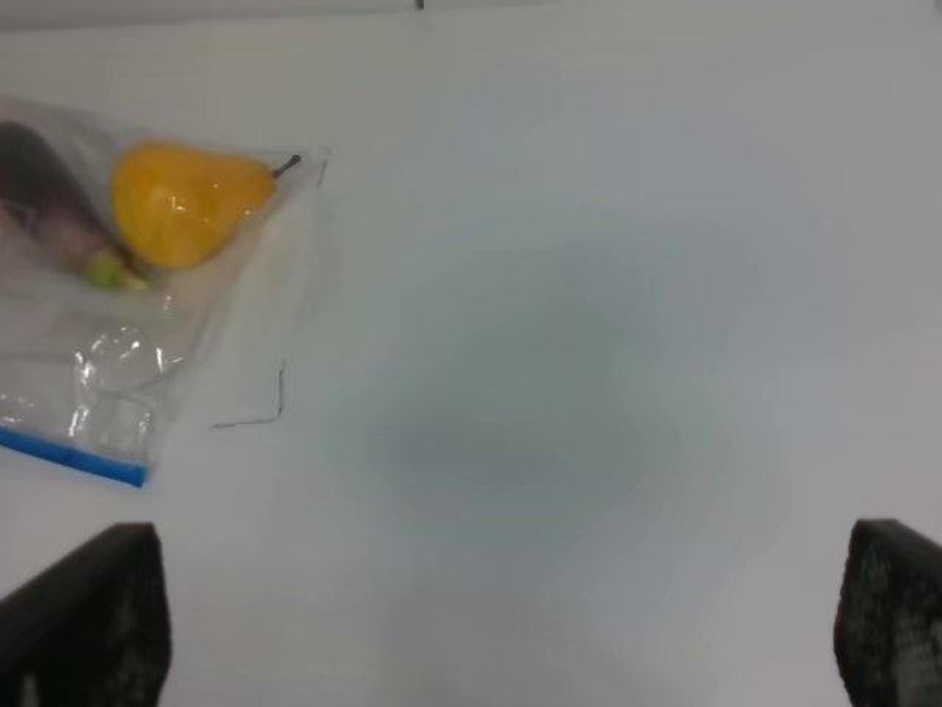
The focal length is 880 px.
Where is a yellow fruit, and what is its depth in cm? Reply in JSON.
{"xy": [183, 199], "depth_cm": 50.0}
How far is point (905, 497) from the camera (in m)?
0.396
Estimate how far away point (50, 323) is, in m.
0.525
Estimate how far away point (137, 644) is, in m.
0.110
